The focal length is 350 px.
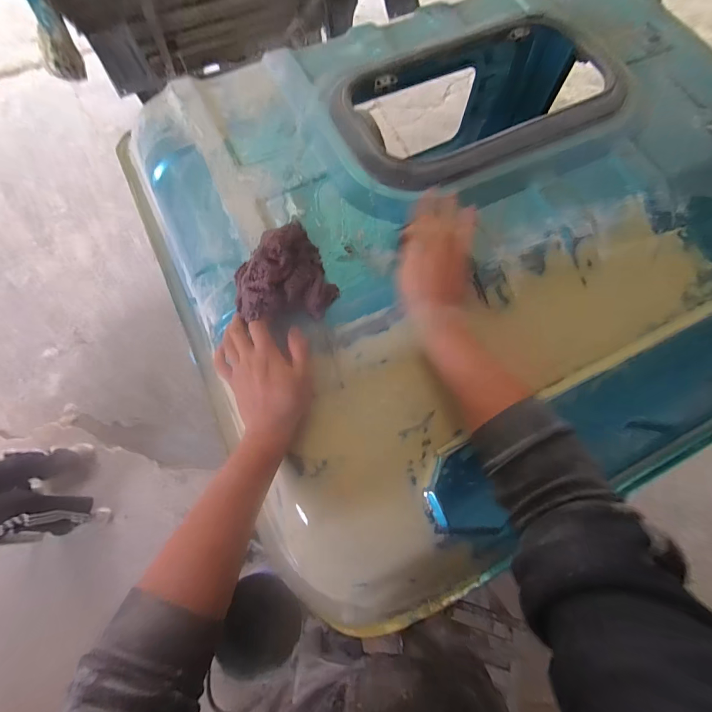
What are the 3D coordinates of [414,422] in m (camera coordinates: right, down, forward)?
(0.080, 0.092, 0.487)

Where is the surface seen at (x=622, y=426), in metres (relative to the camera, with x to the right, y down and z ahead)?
(0.411, 0.108, 0.547)

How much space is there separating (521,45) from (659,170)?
75.9 cm

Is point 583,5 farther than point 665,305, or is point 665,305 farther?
point 583,5

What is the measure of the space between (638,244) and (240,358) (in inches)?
25.11

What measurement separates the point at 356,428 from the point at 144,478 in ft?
7.657

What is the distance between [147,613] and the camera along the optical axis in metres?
0.290

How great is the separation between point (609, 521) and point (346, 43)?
85.6 centimetres

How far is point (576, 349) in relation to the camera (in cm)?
53.1

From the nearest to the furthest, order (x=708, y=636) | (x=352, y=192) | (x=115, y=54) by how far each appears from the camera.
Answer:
(x=708, y=636) < (x=352, y=192) < (x=115, y=54)

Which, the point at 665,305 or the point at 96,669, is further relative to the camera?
the point at 665,305

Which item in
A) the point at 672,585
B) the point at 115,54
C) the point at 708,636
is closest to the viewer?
the point at 708,636

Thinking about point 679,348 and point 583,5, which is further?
point 583,5

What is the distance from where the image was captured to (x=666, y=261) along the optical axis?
1.882 feet

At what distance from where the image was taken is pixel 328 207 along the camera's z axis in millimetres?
545

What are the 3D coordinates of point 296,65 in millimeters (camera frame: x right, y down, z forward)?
(-108, -532, 649)

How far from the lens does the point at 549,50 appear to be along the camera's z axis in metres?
1.023

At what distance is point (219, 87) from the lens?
24.63 inches

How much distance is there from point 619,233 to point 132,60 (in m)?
1.870

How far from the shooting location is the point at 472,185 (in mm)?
526

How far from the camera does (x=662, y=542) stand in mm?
272

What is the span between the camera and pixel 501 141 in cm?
54.6

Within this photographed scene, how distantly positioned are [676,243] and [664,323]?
0.144m
